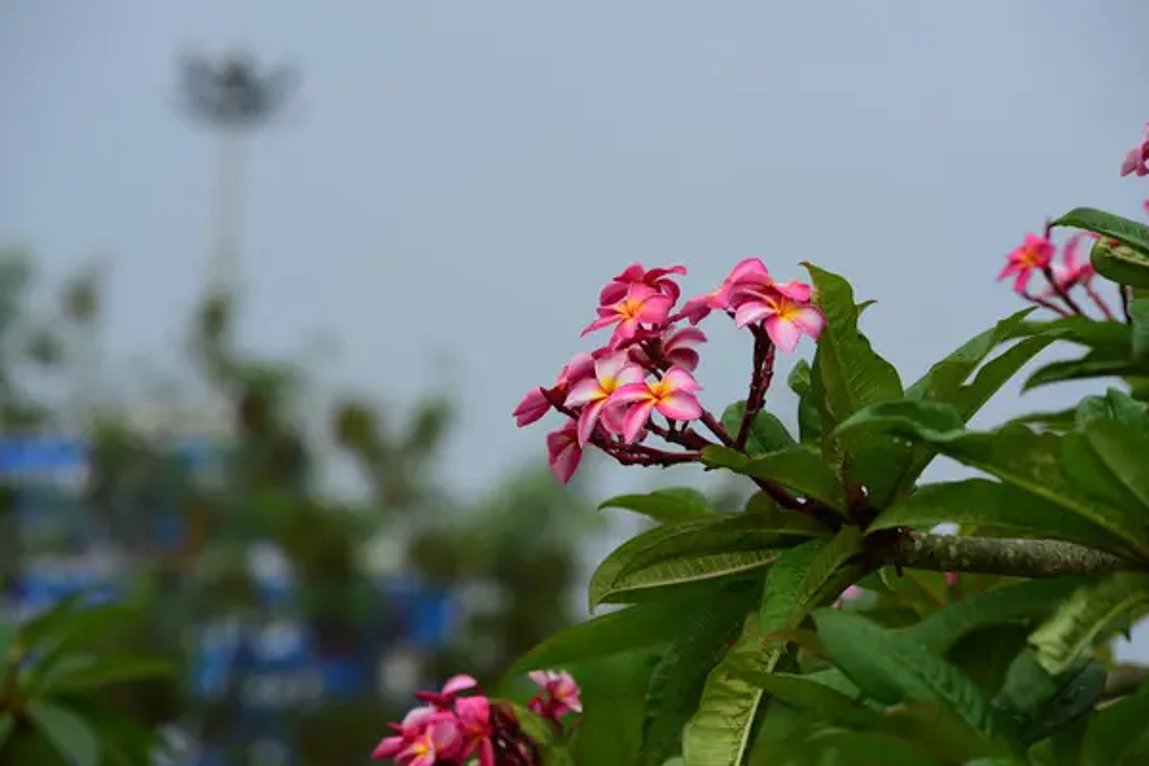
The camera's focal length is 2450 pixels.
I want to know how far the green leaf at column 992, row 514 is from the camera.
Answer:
1.5 metres
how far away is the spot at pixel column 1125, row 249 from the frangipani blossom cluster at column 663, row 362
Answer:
0.4 metres
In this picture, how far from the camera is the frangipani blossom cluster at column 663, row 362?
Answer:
1.6 metres
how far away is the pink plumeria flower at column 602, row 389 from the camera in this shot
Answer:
1.6 metres
